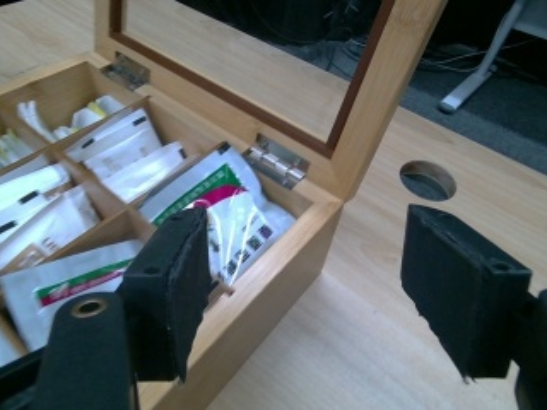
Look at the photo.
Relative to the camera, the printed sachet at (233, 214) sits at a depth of 209 mm.
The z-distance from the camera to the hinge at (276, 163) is 217 mm.
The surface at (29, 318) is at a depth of 143 mm.
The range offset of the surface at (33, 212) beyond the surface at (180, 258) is 118 mm.
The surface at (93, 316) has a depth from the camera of 63 mm.
